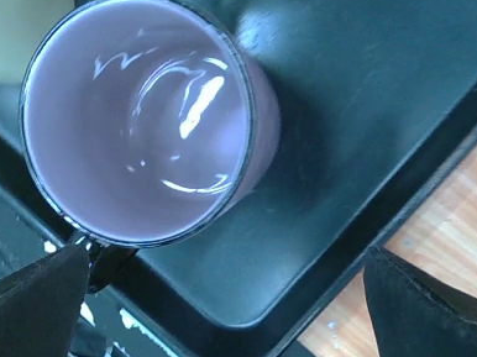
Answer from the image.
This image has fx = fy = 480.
### I'm curious how wide the greyish-purple cup seen at [151, 121] is. Measure in m. Leave out the unit.
0.088

### the depth at the greyish-purple cup seen at [151, 121], in m? Leave out the unit.
0.251

### What's the depth to the black rectangular tray seen at [398, 20], in m? Leave out the unit.
0.223

